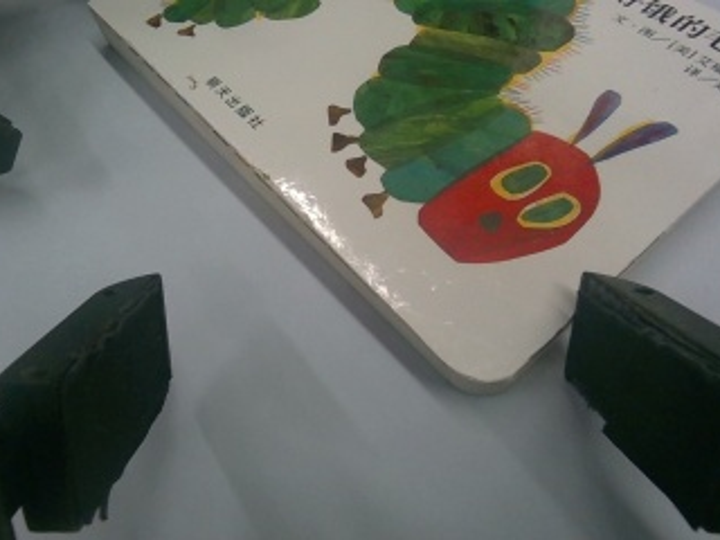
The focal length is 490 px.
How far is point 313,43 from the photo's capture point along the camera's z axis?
0.457 ft

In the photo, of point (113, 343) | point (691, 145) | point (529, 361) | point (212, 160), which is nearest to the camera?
point (113, 343)

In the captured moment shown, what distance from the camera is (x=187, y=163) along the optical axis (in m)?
0.14

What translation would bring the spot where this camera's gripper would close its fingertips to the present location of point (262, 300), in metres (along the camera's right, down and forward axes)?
(-0.024, 0.001, 0.004)

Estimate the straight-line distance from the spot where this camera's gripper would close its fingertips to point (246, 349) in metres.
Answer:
0.03

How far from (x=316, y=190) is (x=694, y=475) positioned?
0.08 m

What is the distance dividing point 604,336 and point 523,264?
0.02 meters

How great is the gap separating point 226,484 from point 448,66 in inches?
4.51

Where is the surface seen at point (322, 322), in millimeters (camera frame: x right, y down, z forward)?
(-9, 12, 113)

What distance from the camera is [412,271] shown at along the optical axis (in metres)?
0.10

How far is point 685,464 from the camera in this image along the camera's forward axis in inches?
2.69

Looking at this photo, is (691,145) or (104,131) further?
(104,131)

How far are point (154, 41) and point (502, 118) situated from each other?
0.11 m

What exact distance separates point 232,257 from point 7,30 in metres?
0.15

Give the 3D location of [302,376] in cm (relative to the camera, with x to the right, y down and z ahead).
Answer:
(-1.3, 2.3, 10.7)

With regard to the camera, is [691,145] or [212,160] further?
[212,160]

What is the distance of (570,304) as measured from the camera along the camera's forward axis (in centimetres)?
9.3

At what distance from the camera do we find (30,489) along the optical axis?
0.06m

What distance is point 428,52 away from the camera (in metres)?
0.13

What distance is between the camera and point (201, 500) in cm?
9.5

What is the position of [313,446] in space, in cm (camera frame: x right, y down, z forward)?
(-1.0, 3.6, 9.9)

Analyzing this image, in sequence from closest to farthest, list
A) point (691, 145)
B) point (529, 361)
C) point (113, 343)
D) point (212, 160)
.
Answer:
point (113, 343), point (529, 361), point (691, 145), point (212, 160)

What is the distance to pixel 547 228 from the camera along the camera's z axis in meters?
0.10

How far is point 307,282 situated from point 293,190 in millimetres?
24

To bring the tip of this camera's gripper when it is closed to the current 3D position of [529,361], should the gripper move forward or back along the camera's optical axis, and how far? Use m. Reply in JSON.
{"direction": "back", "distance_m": 0.023}

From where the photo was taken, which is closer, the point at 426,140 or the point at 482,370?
the point at 482,370

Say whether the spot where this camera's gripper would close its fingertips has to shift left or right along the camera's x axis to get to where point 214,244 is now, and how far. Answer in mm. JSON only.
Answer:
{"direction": "left", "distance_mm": 39}
